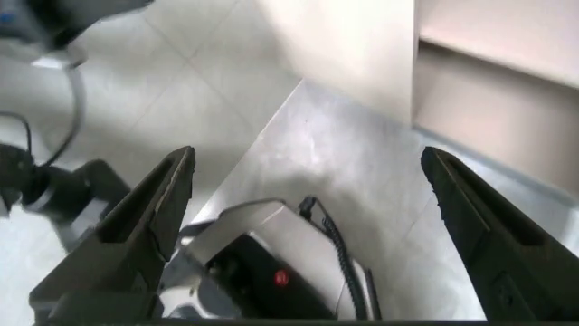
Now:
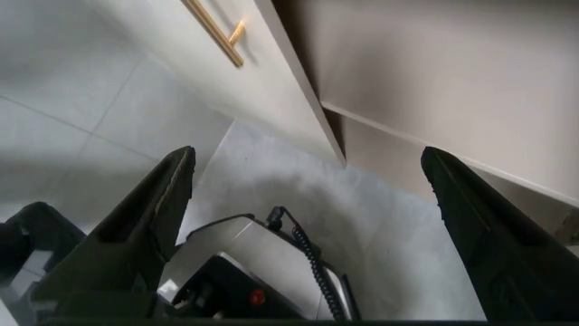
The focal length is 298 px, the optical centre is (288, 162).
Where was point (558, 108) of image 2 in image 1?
out of view
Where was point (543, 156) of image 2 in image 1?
out of view
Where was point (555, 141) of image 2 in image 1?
out of view
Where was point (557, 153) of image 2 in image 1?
out of view
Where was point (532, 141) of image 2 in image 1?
out of view
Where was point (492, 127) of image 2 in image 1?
out of view
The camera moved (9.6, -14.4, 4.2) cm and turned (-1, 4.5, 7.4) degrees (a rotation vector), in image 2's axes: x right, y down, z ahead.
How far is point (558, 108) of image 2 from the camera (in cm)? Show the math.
In image 1: out of view, so can't triangulate
Estimated depth ≈ 33.0 cm
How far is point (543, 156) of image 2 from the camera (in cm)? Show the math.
In image 1: out of view, so can't triangulate
Estimated depth ≈ 31.8 cm
